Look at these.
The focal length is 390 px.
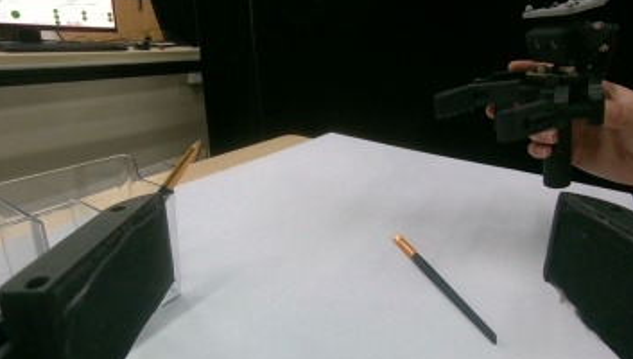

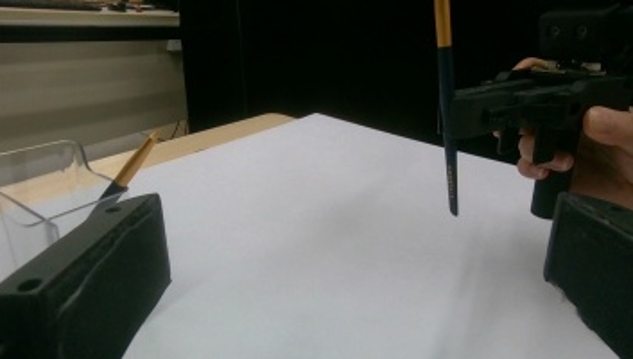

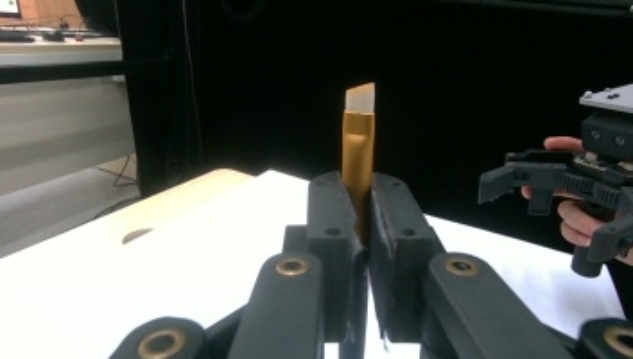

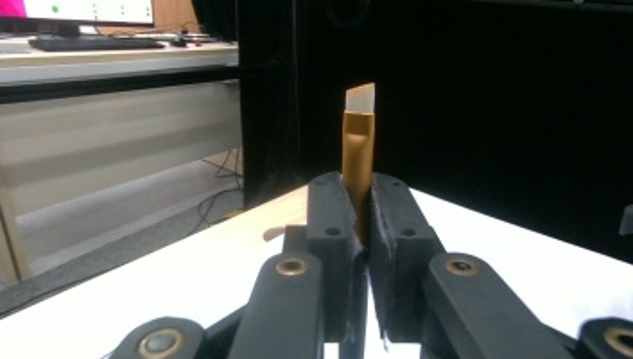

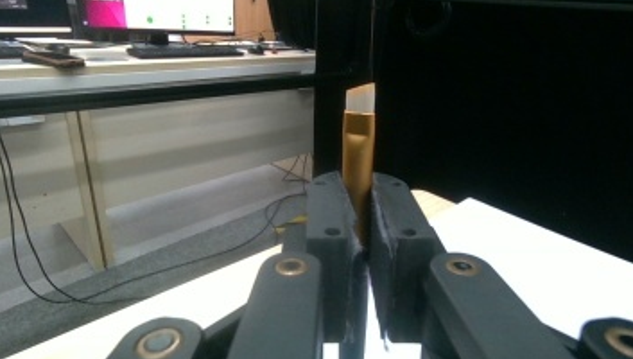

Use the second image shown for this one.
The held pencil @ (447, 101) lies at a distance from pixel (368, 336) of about 15.8 centimeters.
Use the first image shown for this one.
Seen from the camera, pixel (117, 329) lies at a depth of 6.8 centimeters.
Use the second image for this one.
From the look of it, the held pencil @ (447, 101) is 22.2 centimeters from the camera.
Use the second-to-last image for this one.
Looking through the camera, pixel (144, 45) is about 156.4 centimeters away.
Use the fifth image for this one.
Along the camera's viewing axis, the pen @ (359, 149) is 9.9 centimeters out.
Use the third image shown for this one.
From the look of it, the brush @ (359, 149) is 10.0 centimeters from the camera.
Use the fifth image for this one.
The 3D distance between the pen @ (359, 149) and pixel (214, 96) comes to 106.3 centimeters.
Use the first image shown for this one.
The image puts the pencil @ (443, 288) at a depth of 32.0 centimeters.
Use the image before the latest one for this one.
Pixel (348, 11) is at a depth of 146.1 centimeters.
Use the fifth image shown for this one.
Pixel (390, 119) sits 163.2 centimeters from the camera.
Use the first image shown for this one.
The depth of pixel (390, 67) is 139.4 centimeters.
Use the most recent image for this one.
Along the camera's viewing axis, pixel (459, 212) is 61.1 centimeters out.
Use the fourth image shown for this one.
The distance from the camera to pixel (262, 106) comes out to 149.8 centimeters.
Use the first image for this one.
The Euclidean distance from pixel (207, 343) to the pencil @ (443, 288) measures 19.0 centimeters.
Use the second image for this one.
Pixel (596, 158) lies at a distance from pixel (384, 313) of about 19.1 centimeters.
